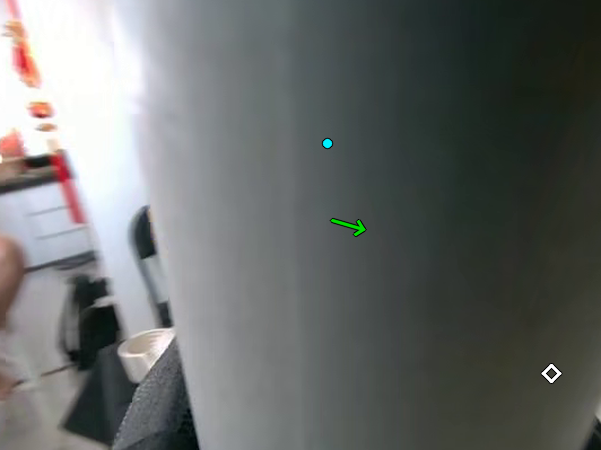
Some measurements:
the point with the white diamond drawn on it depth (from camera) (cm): 5.4
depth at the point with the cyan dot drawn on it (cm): 4.3
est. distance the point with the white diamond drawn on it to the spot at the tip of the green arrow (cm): 3.0
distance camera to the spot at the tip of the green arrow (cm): 4.5
